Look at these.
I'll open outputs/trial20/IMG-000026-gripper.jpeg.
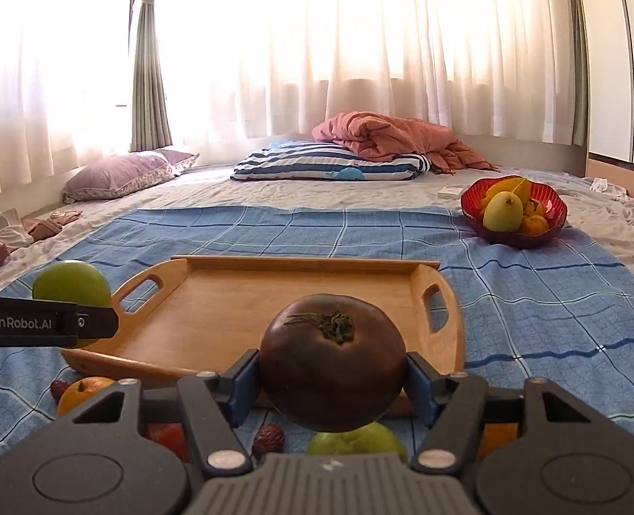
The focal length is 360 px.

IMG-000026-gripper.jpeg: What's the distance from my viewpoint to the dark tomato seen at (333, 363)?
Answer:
0.11 meters.
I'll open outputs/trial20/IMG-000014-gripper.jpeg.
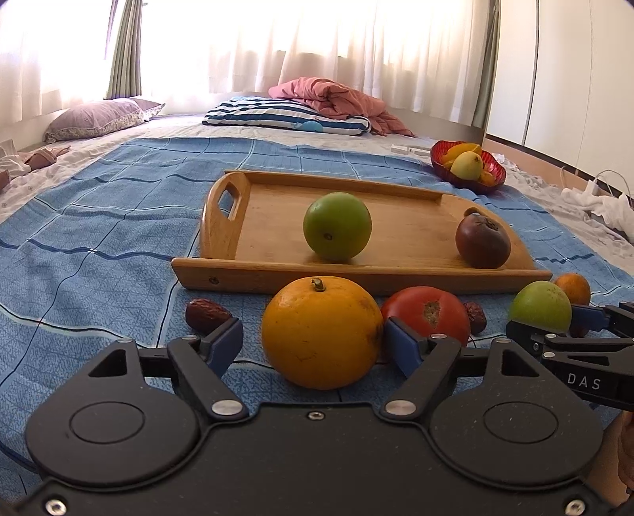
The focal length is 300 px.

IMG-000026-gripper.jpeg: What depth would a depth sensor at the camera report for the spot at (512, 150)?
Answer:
1.57 meters.
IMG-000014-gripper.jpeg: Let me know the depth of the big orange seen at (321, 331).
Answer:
0.13 meters.
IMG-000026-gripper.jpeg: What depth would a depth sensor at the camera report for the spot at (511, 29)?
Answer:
1.34 meters.
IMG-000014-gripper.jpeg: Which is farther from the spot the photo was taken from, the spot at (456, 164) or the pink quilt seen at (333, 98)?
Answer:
The pink quilt seen at (333, 98).
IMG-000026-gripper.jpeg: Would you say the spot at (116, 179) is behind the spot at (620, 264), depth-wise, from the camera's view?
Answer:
Yes.
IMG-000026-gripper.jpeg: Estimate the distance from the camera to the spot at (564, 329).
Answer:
0.32 meters.
